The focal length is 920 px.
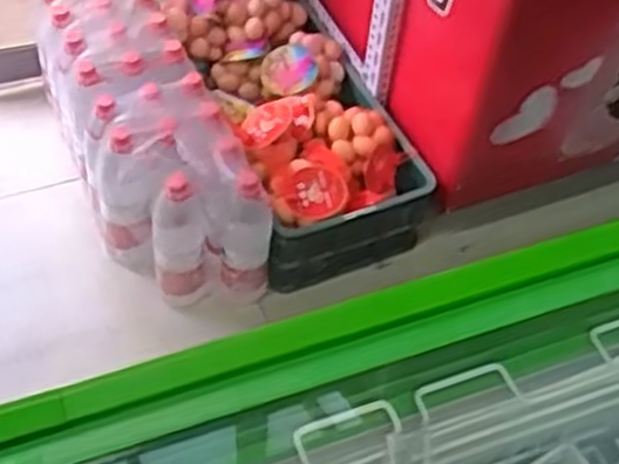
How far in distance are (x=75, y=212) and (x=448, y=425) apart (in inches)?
42.25

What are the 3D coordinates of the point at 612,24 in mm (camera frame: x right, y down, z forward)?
(483, -333, 1467)

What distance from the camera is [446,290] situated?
30.81 inches

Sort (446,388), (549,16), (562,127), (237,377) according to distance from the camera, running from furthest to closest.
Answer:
1. (562,127)
2. (549,16)
3. (446,388)
4. (237,377)

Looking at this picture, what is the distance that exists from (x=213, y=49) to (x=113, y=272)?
491 millimetres

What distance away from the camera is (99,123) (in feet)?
5.154

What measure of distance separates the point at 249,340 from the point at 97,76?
0.999 meters

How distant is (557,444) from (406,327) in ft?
0.971

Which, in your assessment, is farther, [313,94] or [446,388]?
[313,94]

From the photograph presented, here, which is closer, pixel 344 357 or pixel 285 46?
pixel 344 357

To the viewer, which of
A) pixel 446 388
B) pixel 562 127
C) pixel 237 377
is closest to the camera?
pixel 237 377

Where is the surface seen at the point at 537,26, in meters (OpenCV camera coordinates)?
(0.357, -0.324, 1.438)

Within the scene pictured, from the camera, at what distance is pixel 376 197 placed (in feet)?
5.469

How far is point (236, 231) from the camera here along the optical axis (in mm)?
1553

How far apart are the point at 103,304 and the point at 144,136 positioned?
374mm

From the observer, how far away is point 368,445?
788 mm

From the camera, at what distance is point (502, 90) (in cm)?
151.6

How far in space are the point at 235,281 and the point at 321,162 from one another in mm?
269

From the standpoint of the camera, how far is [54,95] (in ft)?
5.969

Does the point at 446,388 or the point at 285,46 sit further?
the point at 285,46

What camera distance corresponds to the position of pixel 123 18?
1.687 metres

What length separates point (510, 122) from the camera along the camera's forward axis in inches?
60.71

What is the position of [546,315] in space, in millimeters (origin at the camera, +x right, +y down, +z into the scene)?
(201, 70, 793)
